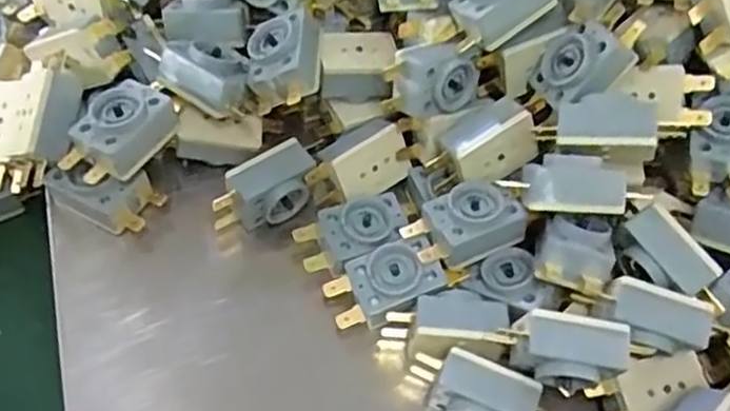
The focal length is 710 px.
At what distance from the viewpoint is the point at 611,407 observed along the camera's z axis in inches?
10.77

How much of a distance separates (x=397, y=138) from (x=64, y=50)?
147 mm

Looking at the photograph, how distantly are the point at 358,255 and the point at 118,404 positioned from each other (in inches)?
4.28

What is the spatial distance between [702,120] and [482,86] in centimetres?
9.2

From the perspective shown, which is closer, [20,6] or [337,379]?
[337,379]

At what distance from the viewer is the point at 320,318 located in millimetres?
298

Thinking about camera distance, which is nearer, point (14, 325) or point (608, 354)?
point (608, 354)

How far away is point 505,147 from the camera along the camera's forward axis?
0.295 meters

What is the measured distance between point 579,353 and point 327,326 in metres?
0.103

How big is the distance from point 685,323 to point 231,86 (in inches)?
7.92

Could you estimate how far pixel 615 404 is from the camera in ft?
0.897

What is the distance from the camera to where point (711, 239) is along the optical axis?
0.944 feet

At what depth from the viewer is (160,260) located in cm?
30.5

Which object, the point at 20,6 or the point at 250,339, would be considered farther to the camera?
the point at 20,6

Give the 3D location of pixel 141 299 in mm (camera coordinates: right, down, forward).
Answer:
(-93, 39, 294)

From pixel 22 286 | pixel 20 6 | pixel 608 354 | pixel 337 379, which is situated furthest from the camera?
pixel 20 6

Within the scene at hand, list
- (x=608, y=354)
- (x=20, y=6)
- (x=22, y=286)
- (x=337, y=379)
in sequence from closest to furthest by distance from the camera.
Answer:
1. (x=608, y=354)
2. (x=337, y=379)
3. (x=22, y=286)
4. (x=20, y=6)

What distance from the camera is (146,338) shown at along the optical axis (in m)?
0.283

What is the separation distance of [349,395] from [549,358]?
0.265 ft

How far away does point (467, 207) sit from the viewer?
0.936ft

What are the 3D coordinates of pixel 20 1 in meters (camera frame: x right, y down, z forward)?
(-0.173, -0.102, 0.356)

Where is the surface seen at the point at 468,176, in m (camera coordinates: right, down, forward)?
(0.043, -0.012, 0.295)

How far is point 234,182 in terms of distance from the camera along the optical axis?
29.5 centimetres
